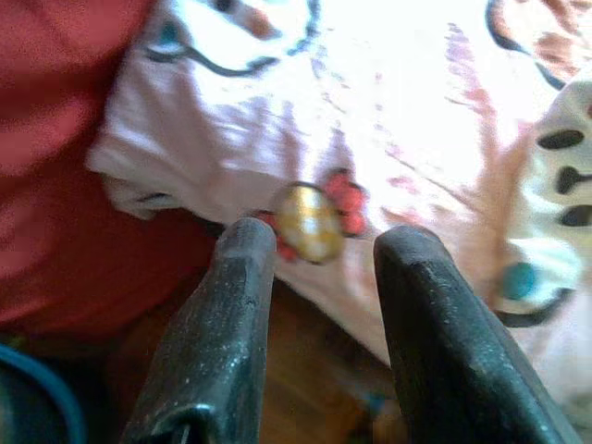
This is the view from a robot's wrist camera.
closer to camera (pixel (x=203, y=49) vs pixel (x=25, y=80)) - Pixel (x=25, y=80)
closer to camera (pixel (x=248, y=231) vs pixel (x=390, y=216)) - Pixel (x=248, y=231)
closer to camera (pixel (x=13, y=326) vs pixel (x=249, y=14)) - Pixel (x=249, y=14)
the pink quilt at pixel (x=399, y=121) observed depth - 309 mm
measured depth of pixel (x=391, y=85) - 319 mm
